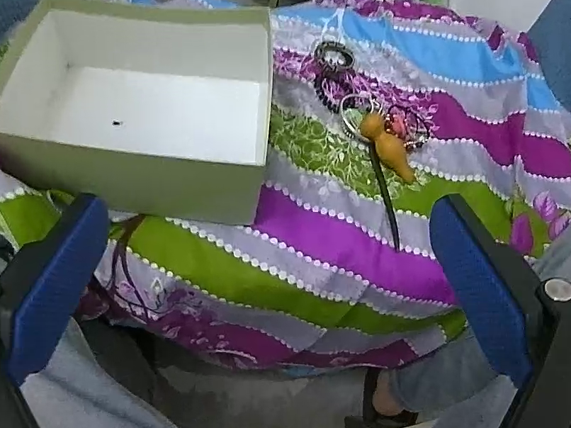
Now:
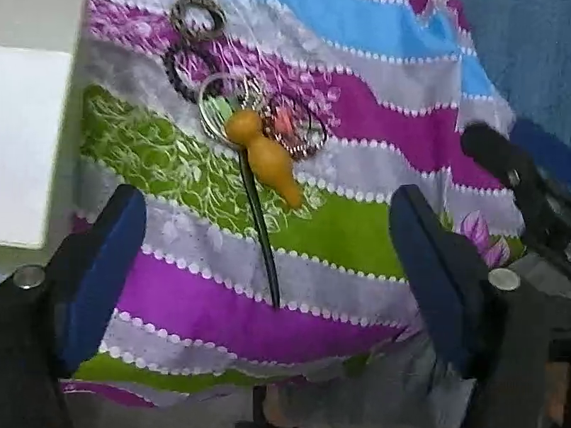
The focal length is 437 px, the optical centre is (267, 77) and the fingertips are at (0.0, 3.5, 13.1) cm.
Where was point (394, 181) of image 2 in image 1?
[479, 168]
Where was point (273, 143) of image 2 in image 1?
[393, 137]
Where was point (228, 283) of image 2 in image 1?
[364, 228]
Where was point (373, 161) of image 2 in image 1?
[464, 153]
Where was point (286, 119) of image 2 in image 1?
[400, 123]
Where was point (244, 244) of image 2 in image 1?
[374, 205]
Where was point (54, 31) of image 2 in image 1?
[244, 62]
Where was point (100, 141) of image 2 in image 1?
[275, 135]
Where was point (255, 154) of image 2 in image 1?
[380, 144]
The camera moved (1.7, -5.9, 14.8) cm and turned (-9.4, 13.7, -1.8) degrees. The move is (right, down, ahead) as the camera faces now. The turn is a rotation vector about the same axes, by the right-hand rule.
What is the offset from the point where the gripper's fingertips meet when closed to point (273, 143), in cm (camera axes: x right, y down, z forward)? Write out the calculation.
In image 1: (393, 137)
Lens distortion: small
With the camera's turn undone = (393, 137) rotated by (9.4, -13.7, 1.8) degrees = (284, 66)
Shift in y = 66 - 143 = -77 px
Pixels from centre = 66 - 77 = -11 px
Depth = (focal length · move down - pixels from centre · move ahead) / shift = (437 · (-5.9) - (-11) · 14.8) / (-77) = (-2578.3 - (-162.8)) / (-77) = -2415.5 / (-77) = 31.4 cm
Right of the camera = (x - centre x) · depth / focal length = (273 - 267) · 31.4 / 437 = 0.4 cm
Down from the camera = (y - centre y) · depth / focal length = (143 - 77) · 31.4 / 437 = 4.7 cm
Offset = (right, down, depth) - fingertips = (0.4, 4.7, 31.4) - (0.0, 3.5, 13.1) = (0.4, 1.2, 18.3) cm
Would the fingertips close on that exact spot? no
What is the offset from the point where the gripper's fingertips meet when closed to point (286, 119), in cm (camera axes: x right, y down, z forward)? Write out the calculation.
In image 1: (400, 123)
Lens distortion: small
With the camera's turn undone = (400, 123) rotated by (9.4, -13.7, 1.8) degrees = (291, 53)
Shift in y = 53 - 119 = -66 px
Pixels from centre = 53 - 77 = -24 px
Depth = (focal length · move down - pixels from centre · move ahead) / shift = (437 · (-5.9) - (-24) · 14.8) / (-66) = (-2578.3 - (-355.2)) / (-66) = -2223.1 / (-66) = 33.7 cm
Right of the camera = (x - centre x) · depth / focal length = (286 - 267) · 33.7 / 437 = 1.5 cm
Down from the camera = (y - centre y) · depth / focal length = (119 - 77) · 33.7 / 437 = 3.2 cm
Offset = (right, down, depth) - fingertips = (1.5, 3.2, 33.7) - (0.0, 3.5, 13.1) = (1.5, -0.3, 20.6) cm
Would the fingertips close on that exact spot? no
